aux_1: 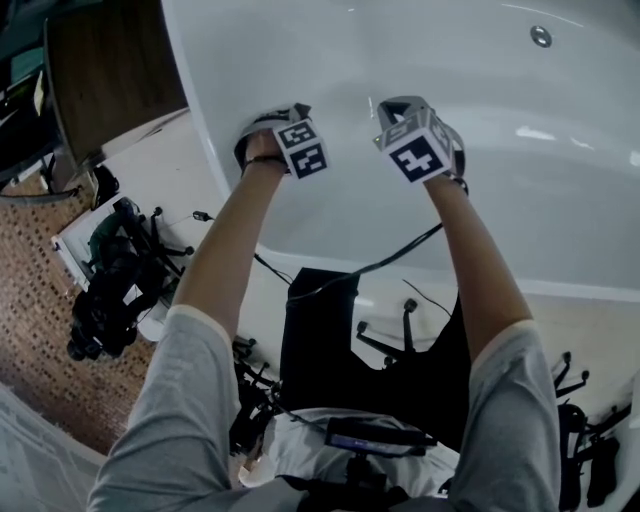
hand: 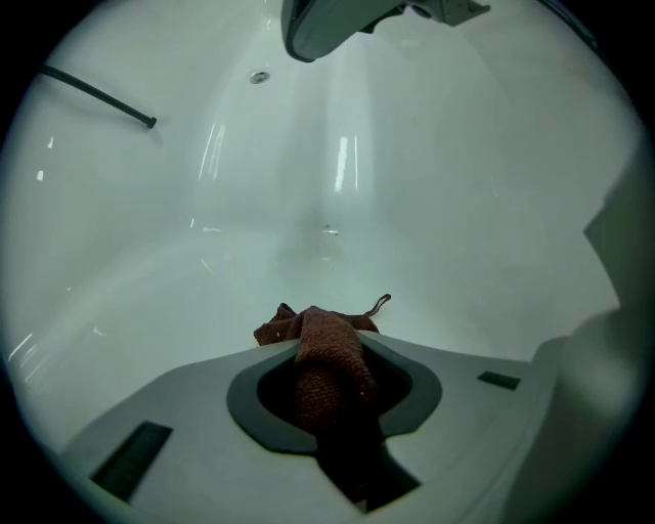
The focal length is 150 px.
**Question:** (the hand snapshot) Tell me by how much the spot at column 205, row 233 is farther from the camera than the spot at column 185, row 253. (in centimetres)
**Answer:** The spot at column 205, row 233 is farther by 5.0 centimetres.

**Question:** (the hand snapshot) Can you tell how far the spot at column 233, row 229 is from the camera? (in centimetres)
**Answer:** The spot at column 233, row 229 sits about 28.9 centimetres away.

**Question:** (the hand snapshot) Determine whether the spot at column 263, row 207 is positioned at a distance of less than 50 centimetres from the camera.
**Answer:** Yes

